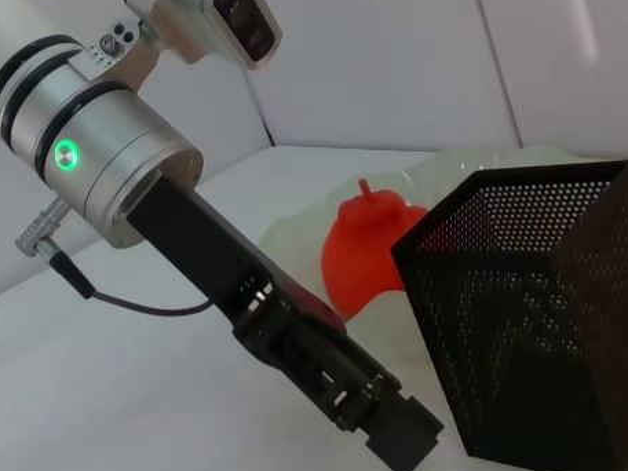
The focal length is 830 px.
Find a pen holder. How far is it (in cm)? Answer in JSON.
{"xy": [528, 271], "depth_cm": 31.8}
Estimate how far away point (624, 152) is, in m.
0.603
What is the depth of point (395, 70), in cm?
77.1
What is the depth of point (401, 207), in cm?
51.8
